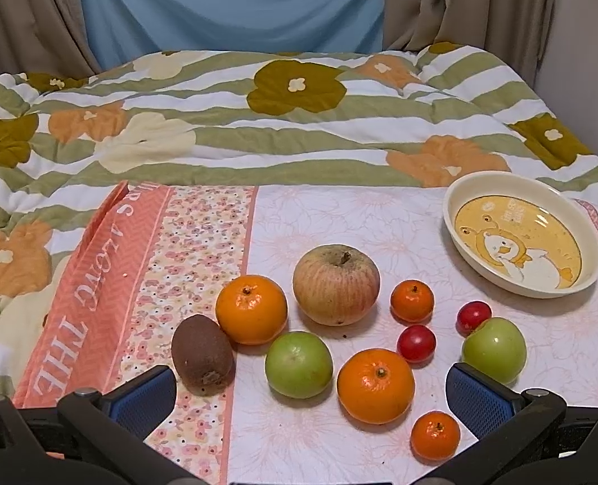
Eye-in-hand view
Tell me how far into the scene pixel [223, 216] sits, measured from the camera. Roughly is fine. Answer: ~0.48 meters
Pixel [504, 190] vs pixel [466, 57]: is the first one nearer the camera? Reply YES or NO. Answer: YES
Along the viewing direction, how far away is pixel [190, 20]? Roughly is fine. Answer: ~1.40 meters
